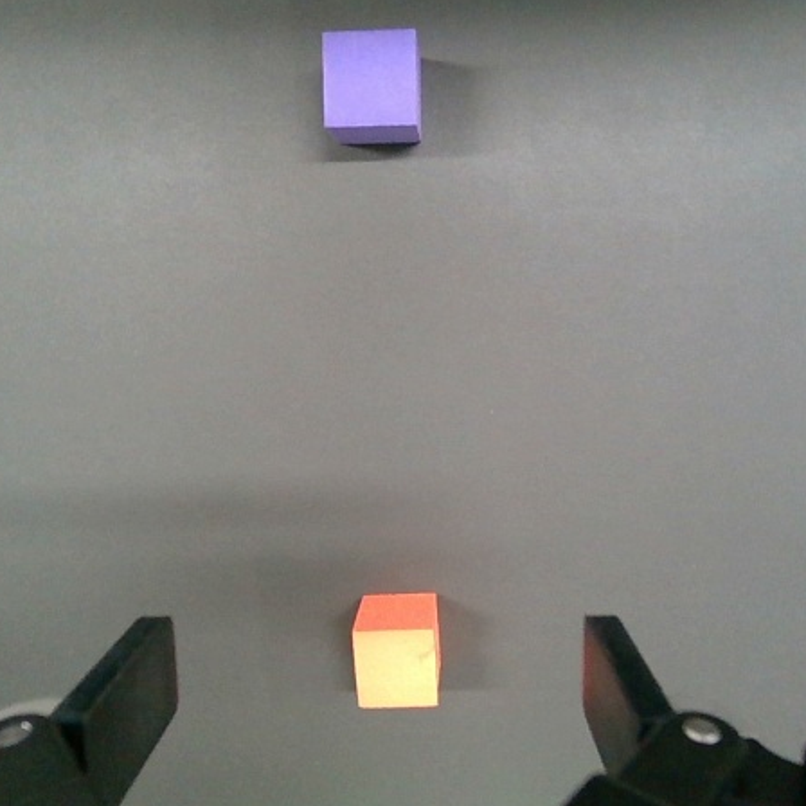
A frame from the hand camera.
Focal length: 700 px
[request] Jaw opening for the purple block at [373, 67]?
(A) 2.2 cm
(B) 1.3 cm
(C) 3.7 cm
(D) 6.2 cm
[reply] (D)
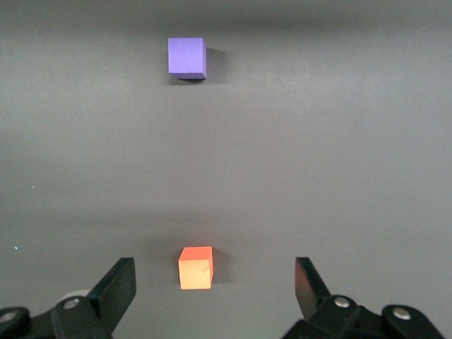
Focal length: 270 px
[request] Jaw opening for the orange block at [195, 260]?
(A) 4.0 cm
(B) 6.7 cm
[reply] (B)
